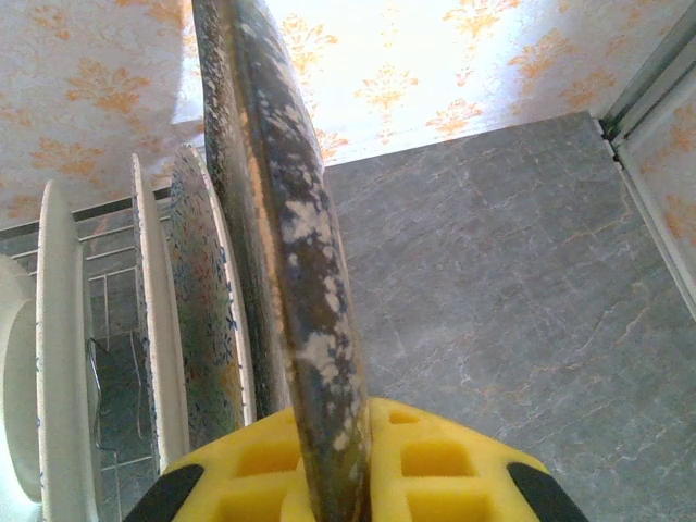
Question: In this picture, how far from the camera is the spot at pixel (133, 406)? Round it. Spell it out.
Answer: Thirty-eight centimetres

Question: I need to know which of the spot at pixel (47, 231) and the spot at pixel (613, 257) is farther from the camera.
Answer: The spot at pixel (613, 257)

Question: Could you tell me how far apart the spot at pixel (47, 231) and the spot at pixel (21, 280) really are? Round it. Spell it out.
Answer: Thirteen centimetres

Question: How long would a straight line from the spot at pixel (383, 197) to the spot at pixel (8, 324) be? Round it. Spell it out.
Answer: Thirty-two centimetres

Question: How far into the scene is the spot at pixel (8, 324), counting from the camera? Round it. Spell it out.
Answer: Twenty-five centimetres

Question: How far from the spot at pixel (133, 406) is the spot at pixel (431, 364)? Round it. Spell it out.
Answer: Twenty-seven centimetres

